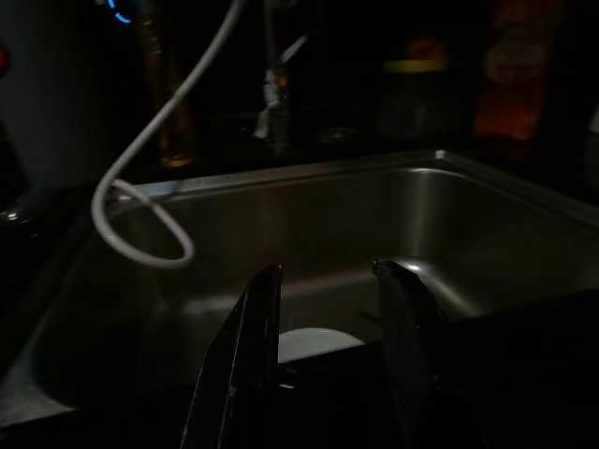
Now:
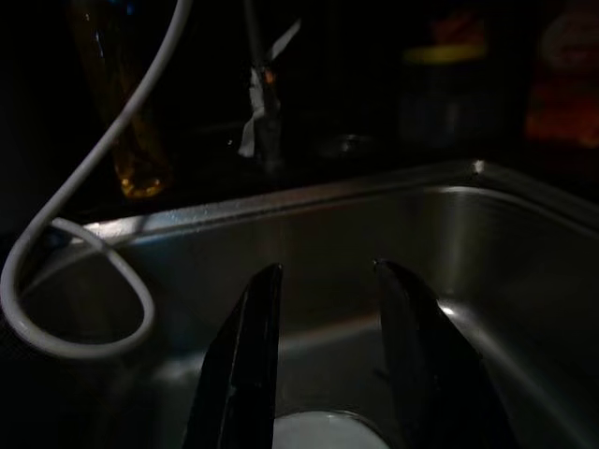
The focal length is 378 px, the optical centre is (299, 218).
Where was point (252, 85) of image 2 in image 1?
[266, 83]
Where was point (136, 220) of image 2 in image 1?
[174, 183]
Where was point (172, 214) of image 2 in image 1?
[202, 180]
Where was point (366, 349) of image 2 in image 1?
[350, 294]
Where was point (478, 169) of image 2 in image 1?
[439, 156]
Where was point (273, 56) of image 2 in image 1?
[285, 60]
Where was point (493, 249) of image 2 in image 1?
[449, 216]
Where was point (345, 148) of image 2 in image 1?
[338, 136]
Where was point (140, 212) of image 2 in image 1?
[177, 178]
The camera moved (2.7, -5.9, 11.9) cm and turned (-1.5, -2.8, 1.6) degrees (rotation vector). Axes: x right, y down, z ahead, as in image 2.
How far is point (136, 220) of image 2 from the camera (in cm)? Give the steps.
Same point in image 1: (174, 183)
Lens distortion: small
With the camera's turn undone = (174, 183) rotated by (1.5, 2.8, -1.6) degrees = (193, 177)
Parallax in x = 193 - 136 = 57 px
Pixels from centre = 193 - 299 = -106 px
Depth = (focal length · move right - pixels from centre · move ahead) / parallax = (378 · 2.7 - (-106) · 11.9) / 57 = (1020.6 - (-1261.4)) / 57 = 2282 / 57 = 40.0 cm
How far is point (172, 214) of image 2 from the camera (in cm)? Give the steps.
Same point in image 1: (202, 180)
Lens distortion: small
With the camera's turn undone = (202, 180) rotated by (1.5, 2.8, -1.6) degrees = (220, 173)
Parallax in x = 220 - 172 = 48 px
Pixels from centre = 220 - 299 = -79 px
Depth = (focal length · move right - pixels from centre · move ahead) / parallax = (378 · 2.7 - (-79) · 11.9) / 48 = (1020.6 - (-940.1)) / 48 = 1960.7 / 48 = 40.8 cm
